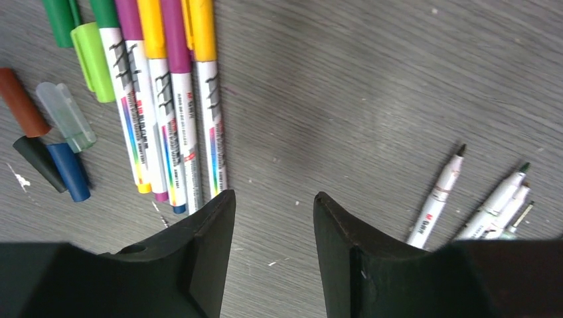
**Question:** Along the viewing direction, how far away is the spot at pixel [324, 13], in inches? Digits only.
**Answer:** 5.7

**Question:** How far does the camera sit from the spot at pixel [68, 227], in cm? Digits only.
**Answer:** 21.9

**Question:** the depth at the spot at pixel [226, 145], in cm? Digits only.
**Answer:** 17.9

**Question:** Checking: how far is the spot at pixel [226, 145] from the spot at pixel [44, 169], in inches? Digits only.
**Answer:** 4.8

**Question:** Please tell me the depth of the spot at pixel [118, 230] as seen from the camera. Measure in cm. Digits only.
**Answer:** 21.6

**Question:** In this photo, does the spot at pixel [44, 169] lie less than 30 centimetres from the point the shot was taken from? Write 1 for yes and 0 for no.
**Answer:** 1

